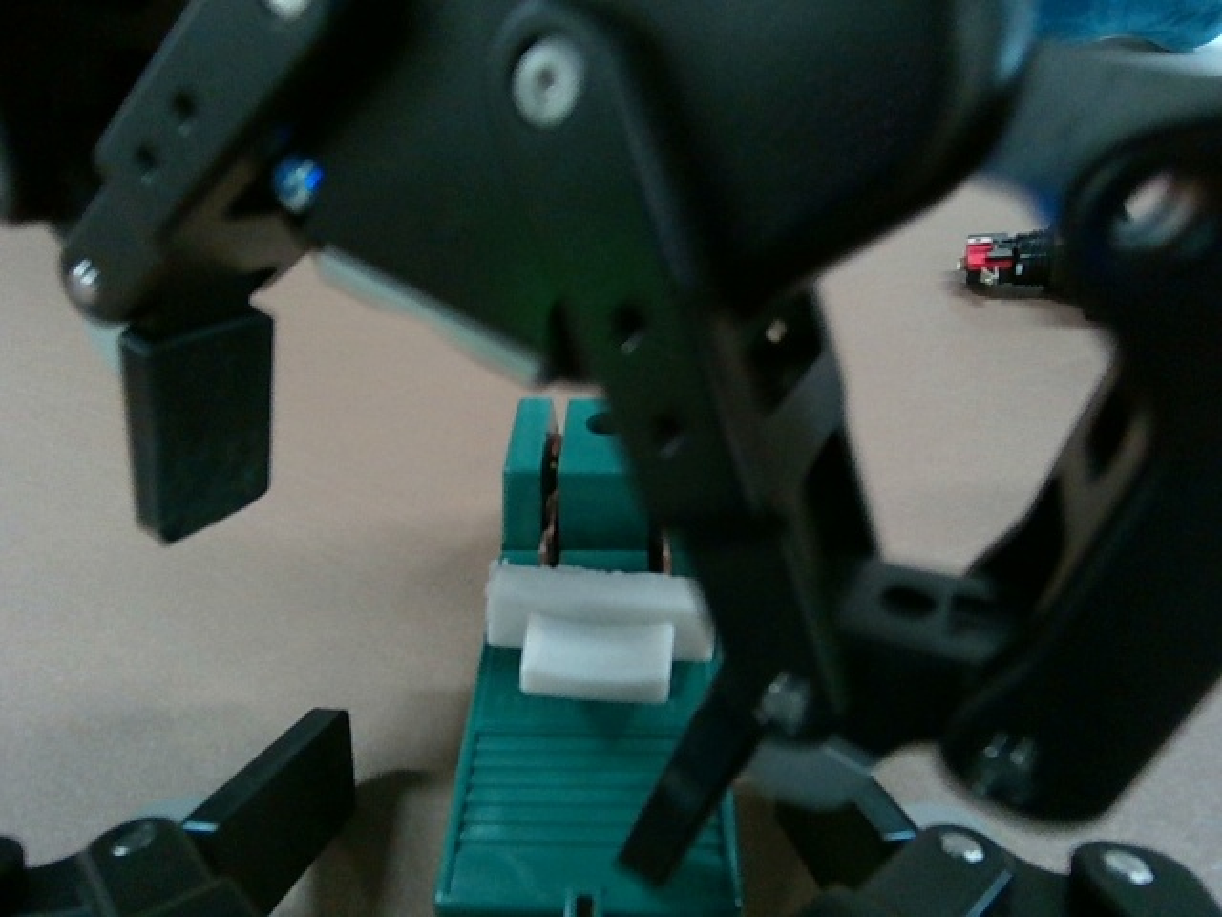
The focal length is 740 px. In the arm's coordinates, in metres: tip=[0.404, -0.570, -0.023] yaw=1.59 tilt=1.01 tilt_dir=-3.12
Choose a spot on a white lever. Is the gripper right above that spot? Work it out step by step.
White lever: pixel (594, 637)
Where the gripper would land: (570, 746)
Error right in the image ≈ 0.008 m
Error up in the image ≈ -0.017 m (as if seen from straight overhead; perspective puts the point's pixel above the landing spot)
Image right, in the arm's axes = (cos(yaw), sin(yaw)) = (cos(1.59), sin(1.59)) = (-0.019, 1.000)
Image up, in the arm's axes = (-sin(yaw), cos(yaw)) = (-1.000, -0.019)
Move = error right * image right + error up * image up = 0.008 * (-0.019, 1.000) + (-0.017) * (-1.000, -0.019) = (0.017, 0.008) m
Target = tip + move = (0.404, -0.570) + (0.017, 0.008) = (0.421, -0.562) m
Length of the move = sqrt(0.017^2 + 0.008^2) = 0.019 m
Lined up (within 0.02 m)? 0.019 < 0.02, so yes
